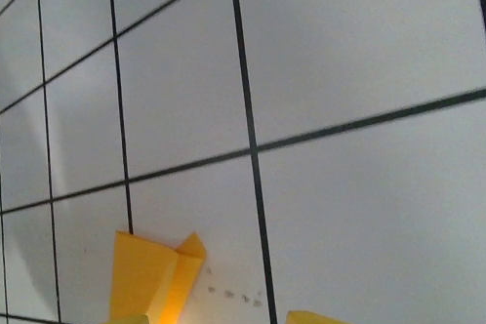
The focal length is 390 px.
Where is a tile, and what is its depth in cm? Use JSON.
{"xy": [328, 67], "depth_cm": 16.6}
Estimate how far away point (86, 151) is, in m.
0.285
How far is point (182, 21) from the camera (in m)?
0.222
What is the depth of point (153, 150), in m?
0.237
